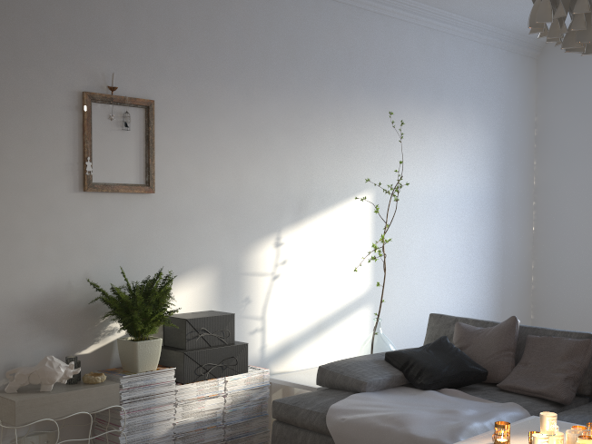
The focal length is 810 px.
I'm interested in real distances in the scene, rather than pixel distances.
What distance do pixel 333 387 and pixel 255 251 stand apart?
0.95 metres

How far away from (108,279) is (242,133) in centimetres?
116

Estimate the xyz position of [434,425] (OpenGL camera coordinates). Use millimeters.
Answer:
(603, -886, -3455)

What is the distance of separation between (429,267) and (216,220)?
6.58 feet

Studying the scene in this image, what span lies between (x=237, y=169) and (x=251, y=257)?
51 centimetres

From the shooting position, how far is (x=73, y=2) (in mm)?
3816

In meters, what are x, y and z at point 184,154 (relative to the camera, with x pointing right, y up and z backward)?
(-0.58, 0.35, -4.27)

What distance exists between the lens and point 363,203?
5.28m

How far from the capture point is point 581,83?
6.55m

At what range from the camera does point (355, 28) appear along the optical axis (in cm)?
520

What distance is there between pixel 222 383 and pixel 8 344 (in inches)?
42.6

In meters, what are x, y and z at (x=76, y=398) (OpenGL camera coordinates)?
(-0.95, -0.76, -3.49)

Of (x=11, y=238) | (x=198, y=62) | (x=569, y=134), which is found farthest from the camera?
(x=569, y=134)

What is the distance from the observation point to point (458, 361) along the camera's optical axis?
164 inches

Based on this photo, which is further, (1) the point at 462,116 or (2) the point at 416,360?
(1) the point at 462,116

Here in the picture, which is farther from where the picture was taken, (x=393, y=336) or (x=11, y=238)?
(x=393, y=336)

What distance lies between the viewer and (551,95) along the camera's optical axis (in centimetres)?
673

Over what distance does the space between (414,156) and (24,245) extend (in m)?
2.92

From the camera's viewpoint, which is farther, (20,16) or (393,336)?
(393,336)

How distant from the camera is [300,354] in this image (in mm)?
4886

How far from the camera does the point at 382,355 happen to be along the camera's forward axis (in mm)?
4425

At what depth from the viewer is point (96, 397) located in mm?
3560

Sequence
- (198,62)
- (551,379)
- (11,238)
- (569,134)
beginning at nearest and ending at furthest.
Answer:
(11,238), (551,379), (198,62), (569,134)
